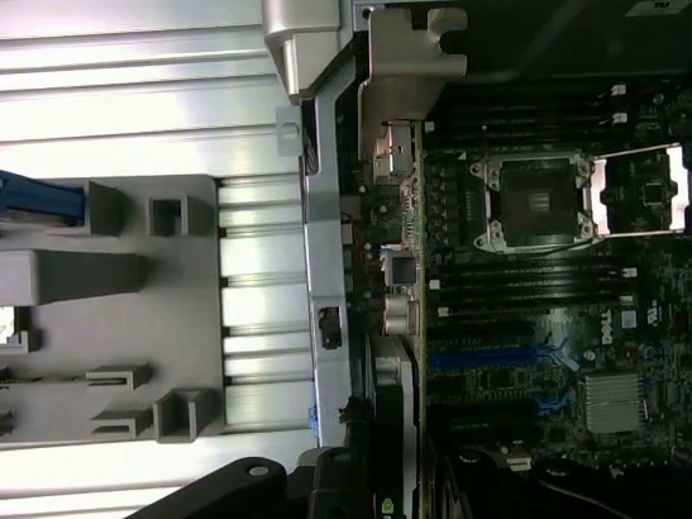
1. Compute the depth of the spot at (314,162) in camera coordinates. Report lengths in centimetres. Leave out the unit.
24.8
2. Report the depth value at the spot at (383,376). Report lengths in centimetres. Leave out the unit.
14.1
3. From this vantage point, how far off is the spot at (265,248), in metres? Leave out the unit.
0.402
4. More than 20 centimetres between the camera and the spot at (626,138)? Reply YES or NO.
YES
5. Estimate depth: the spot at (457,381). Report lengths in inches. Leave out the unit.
14.9
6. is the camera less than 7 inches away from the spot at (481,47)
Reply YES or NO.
NO
